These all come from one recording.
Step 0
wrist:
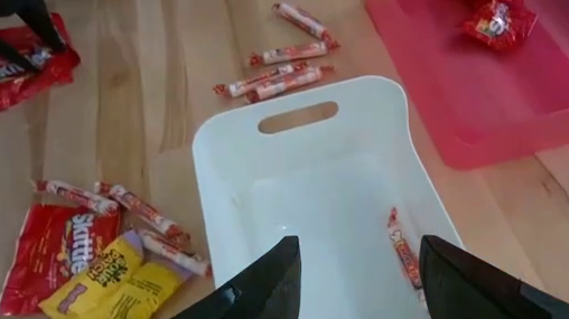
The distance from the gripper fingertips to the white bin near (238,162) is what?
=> 7.1 inches.
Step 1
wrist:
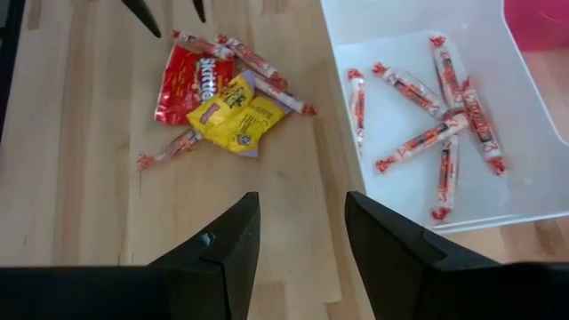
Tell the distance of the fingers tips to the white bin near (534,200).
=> 7.3 inches.
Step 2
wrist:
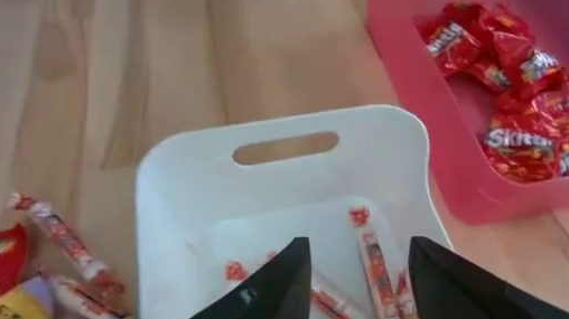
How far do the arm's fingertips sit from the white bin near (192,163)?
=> 4.4 inches.
